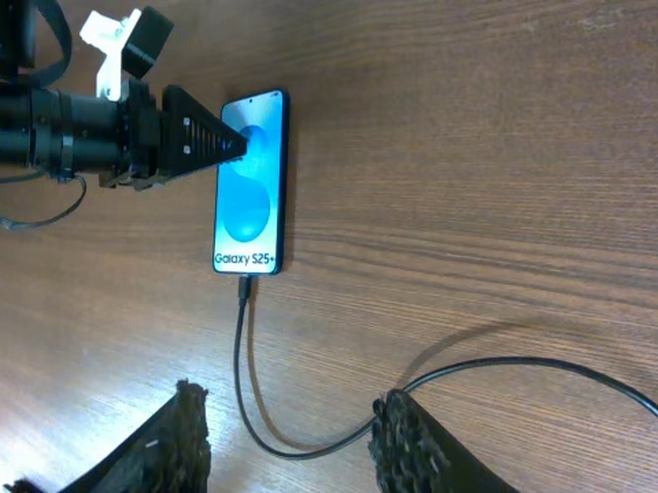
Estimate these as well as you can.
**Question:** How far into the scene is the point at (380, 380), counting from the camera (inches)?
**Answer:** 12.7 in

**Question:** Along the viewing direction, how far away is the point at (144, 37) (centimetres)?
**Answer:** 32.2 cm

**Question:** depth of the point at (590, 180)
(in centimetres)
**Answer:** 26.9 cm

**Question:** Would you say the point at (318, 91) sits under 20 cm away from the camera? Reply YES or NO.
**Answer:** NO

